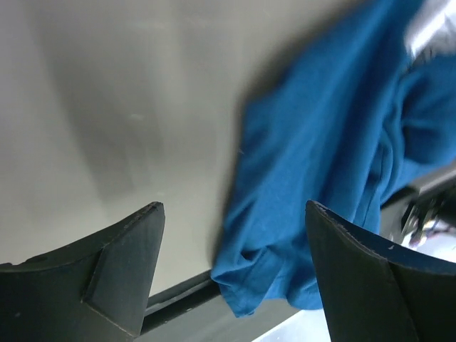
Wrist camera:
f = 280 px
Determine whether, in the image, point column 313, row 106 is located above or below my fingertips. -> above
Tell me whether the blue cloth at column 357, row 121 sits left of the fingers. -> no
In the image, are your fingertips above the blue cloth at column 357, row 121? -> no
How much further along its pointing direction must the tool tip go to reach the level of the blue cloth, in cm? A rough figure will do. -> about 9 cm
